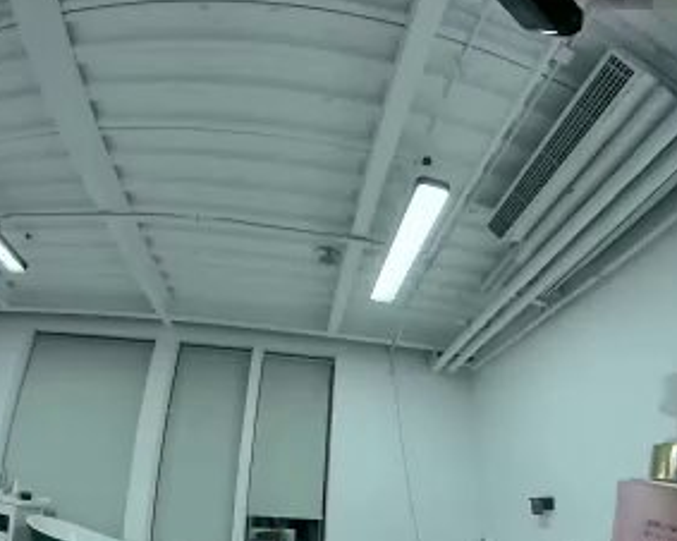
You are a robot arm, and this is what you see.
Pixel 556,348 has a depth from the camera of 2.7 m.
Pixel 656,247 is at a depth of 1.9 m.
The 3D distance between pixel 381,276 and pixel 450,539 comes to 2.7 m.
Pixel 194,264 is at a depth of 3.4 m.
The camera is separated from pixel 450,539 by 2.8 m.
Pixel 240,338 is farther from the camera than pixel 381,276 by 1.2 m.
The image puts pixel 149,135 at a depth of 2.3 m.
